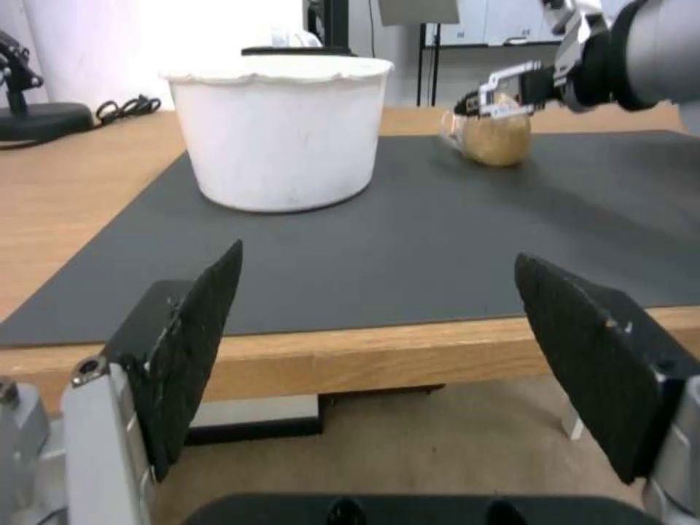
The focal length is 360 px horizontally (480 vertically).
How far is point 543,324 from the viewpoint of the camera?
0.371ft

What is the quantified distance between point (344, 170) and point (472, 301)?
0.159m

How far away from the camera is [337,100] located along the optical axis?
0.300 metres

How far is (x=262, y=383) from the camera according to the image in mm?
220

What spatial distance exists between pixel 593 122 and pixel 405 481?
0.817 metres

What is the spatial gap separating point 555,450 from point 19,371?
128.1 cm

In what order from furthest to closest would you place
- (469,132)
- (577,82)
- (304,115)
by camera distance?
(469,132) > (577,82) > (304,115)

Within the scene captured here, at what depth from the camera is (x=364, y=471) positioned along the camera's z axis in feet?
3.427

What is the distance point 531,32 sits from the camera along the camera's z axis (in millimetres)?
2701

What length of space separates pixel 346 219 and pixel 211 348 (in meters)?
0.232

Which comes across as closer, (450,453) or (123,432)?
(123,432)

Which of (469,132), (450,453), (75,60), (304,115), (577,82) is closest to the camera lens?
(304,115)

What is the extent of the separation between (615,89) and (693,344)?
192 millimetres

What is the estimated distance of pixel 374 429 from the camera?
1.150m

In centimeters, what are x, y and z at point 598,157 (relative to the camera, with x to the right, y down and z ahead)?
(34.9, -11.3, 48.9)

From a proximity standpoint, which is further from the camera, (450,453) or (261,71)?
(450,453)

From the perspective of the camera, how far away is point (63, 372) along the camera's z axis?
0.639ft

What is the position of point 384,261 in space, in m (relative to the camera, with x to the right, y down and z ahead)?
(0.029, -0.002, 0.278)

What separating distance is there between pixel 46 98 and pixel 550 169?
0.951 metres

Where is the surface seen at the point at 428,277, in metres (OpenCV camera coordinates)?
(0.059, 0.007, 0.261)

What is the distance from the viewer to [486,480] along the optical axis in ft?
3.348

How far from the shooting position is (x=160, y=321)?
0.288ft

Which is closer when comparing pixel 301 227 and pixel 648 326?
pixel 648 326
